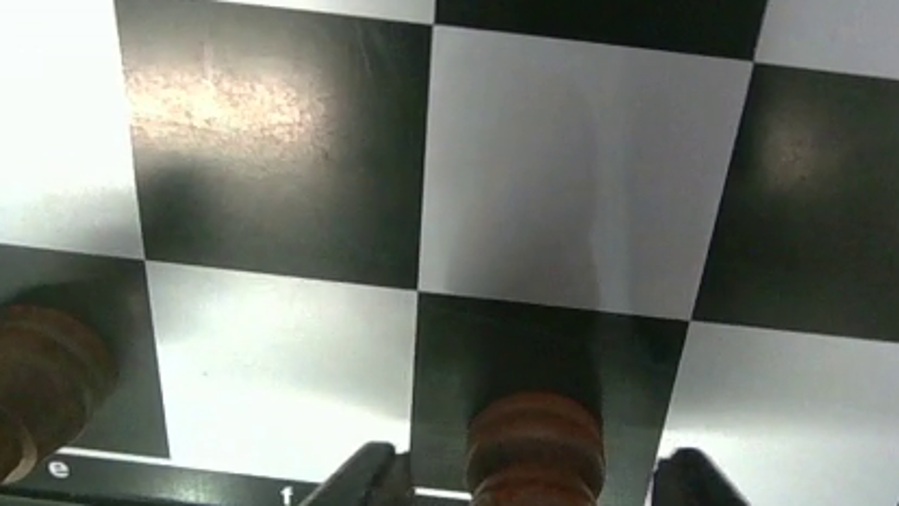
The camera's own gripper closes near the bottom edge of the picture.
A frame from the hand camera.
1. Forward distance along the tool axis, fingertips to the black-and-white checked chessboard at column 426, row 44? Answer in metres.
0.011 m
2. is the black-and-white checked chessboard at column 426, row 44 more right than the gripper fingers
no
